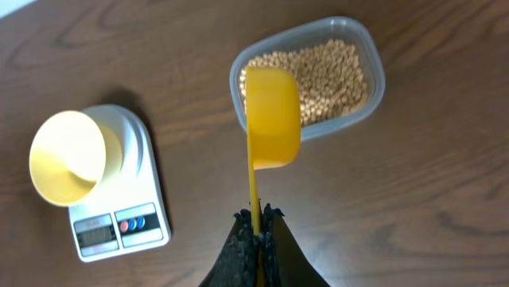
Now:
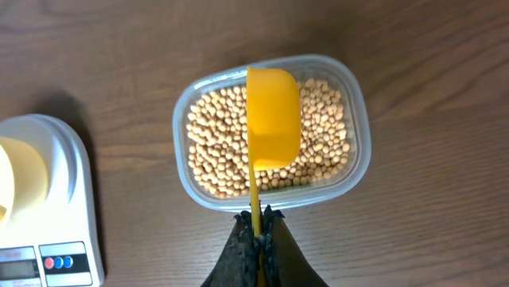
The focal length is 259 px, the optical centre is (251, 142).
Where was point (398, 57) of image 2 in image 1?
[394, 21]
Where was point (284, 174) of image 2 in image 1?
[319, 112]
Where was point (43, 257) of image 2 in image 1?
[118, 221]
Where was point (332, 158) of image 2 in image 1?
[354, 96]
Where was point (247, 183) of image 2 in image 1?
hidden
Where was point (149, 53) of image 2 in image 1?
[191, 46]
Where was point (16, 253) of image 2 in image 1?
[95, 221]
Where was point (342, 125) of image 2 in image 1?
[359, 70]
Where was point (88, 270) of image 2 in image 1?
[159, 226]
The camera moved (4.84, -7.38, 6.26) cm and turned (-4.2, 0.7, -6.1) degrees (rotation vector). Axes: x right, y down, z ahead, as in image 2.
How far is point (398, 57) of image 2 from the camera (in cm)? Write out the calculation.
Same point in image 1: (394, 21)
Lens distortion: small
With the camera's turn undone = (394, 21) rotated by (4.2, -0.7, 6.1) degrees = (408, 14)
Shift in y = 14 - 57 = -43 px
Pixels from centre = 14 - 142 = -128 px
Depth = (focal length * move down - pixels from centre * move ahead) / shift = (259 * (-7.38) - (-128) * 6.26) / (-43) = (-1911.42 - (-801.28)) / (-43) = -1110.14 / (-43) = 25.8 cm
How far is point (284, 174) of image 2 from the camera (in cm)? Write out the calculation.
Same point in image 1: (319, 112)
Lens distortion: small
With the camera's turn undone = (319, 112) rotated by (4.2, -0.7, 6.1) degrees = (320, 100)
Shift in y = 100 - 174 = -74 px
Pixels from centre = 100 - 142 = -42 px
Depth = (focal length * move down - pixels from centre * move ahead) / shift = (259 * (-7.38) - (-42) * 6.26) / (-74) = (-1911.42 - (-262.92)) / (-74) = -1648.5 / (-74) = 22.3 cm
